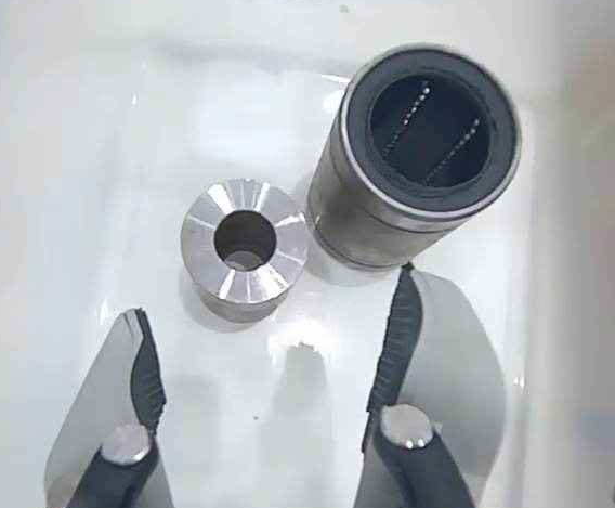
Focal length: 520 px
Assess if the dark-ended cylindrical bearing at [418, 152] is at a larger distance from the camera than the spot at pixel [518, 299]. Answer yes or no.
=> no
Could you work out the distance between the spot at pixel [576, 51] and the small metal bushing at [240, 249]? Use a full sentence.
=> The real-world distance between the spot at pixel [576, 51] and the small metal bushing at [240, 249] is approximately 14.4 cm.
Depth reading at the small metal bushing at [240, 249]? Use a full sentence.
=> From the lens, the small metal bushing at [240, 249] is about 16.4 cm away.
How far is the spot at pixel [538, 327] from the dark-ended cylindrical bearing at [418, 152]? Use a full sentence.
=> The spot at pixel [538, 327] and the dark-ended cylindrical bearing at [418, 152] are 8.8 cm apart.
the spot at pixel [576, 51] further than 8 cm from cam
Answer yes or no.
=> yes
So how far away from us is the spot at pixel [312, 394] in this picture? Use a full sentence.
=> From where the picture was taken, the spot at pixel [312, 394] is about 19.3 cm away.
